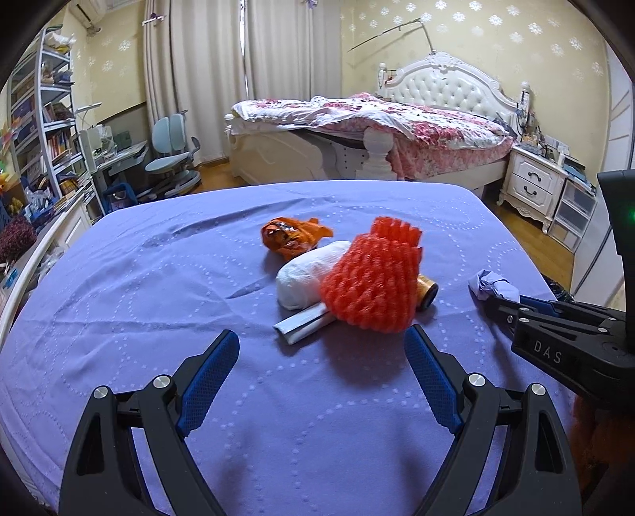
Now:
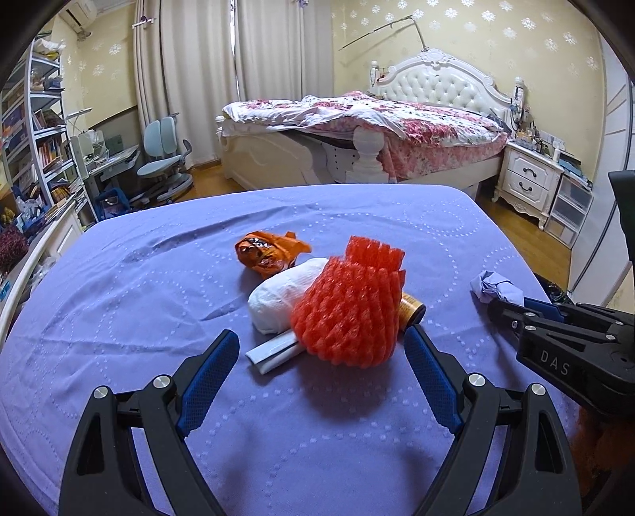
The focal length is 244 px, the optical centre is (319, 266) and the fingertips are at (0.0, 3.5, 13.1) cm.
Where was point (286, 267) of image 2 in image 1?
[310, 249]
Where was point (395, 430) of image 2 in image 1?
[414, 396]
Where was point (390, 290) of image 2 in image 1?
[411, 262]
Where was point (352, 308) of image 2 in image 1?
[379, 276]
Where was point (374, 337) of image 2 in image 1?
[397, 304]
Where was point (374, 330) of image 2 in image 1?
[398, 297]
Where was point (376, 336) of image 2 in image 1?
[399, 302]
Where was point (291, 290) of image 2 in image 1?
[318, 267]
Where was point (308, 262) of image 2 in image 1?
[333, 244]
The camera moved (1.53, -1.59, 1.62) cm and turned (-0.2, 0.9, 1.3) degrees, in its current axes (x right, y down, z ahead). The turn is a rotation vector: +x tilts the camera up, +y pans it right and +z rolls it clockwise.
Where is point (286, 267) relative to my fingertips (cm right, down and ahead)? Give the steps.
Same point in image 1: (310, 249)
Lens distortion: small
Without the rotation = (310, 249) rotated by (0.2, -0.9, -1.3) degrees = (306, 248)
Disparity in x = 306 - 286 = 20 px
Pixels from centre = 306 - 319 = -13 px
Depth = (focal length * move right - pixels from centre * move ahead) / disparity = (244 * 1.53 - (-13) * 1.62) / 20 = (373.32 - (-21.06)) / 20 = 394.38 / 20 = 19.7 cm
Right of the camera = (x - centre x) * depth / focal length = (286 - 319) * 19.7 / 244 = -2.7 cm
Down from the camera = (y - centre y) * depth / focal length = (267 - 266) * 19.7 / 244 = 0.1 cm
From the fingertips = (right, down, depth) - fingertips = (-2.7, 0.1, 19.7) - (0.0, 3.5, 13.1) = (-2.7, -3.4, 6.6) cm
Is that point where the fingertips would close? no
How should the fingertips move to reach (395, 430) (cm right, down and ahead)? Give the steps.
Same point in image 1: (414, 396)
Lens distortion: too large to triangulate
Depth: about 11.3 cm
Right of the camera: about 4.4 cm
Down from the camera: about 9.5 cm
From the fingertips = (right, down, depth) - fingertips = (4.4, 9.5, 11.3) - (0.0, 3.5, 13.1) = (4.4, 6.0, -1.8) cm
Is that point where the fingertips would close? no
